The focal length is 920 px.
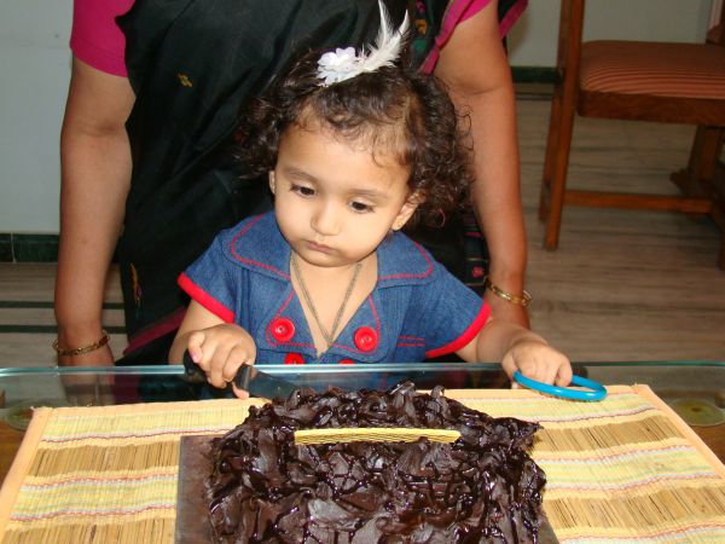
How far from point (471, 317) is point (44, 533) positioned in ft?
2.09

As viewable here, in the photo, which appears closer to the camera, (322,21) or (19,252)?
(322,21)

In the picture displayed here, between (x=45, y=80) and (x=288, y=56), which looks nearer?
(x=288, y=56)

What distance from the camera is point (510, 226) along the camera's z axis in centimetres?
140

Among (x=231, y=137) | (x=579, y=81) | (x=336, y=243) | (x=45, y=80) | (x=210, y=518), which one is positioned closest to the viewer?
(x=210, y=518)

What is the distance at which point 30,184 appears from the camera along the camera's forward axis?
8.23ft

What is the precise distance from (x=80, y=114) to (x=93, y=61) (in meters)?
0.08

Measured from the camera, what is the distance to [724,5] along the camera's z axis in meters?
3.35

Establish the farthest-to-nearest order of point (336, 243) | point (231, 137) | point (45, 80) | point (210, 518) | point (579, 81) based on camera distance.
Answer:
1. point (579, 81)
2. point (45, 80)
3. point (231, 137)
4. point (336, 243)
5. point (210, 518)

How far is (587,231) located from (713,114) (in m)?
0.71

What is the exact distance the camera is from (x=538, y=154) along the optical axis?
3916 millimetres

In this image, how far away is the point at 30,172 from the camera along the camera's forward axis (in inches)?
97.8

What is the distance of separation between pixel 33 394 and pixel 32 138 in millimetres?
1700

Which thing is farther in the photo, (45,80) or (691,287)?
(691,287)

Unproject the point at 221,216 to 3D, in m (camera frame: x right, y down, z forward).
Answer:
(-0.20, -0.08, 1.29)

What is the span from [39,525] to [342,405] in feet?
0.87

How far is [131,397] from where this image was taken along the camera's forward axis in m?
0.91

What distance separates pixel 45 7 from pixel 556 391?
1.83 metres

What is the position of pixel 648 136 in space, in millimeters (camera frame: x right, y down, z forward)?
(1342, -639, 4305)

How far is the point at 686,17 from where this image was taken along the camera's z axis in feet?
15.5

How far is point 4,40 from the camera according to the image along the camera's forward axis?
2307 millimetres

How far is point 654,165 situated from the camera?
3.87 metres

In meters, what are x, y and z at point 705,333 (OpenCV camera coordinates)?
(0.95, 0.17, 2.54)
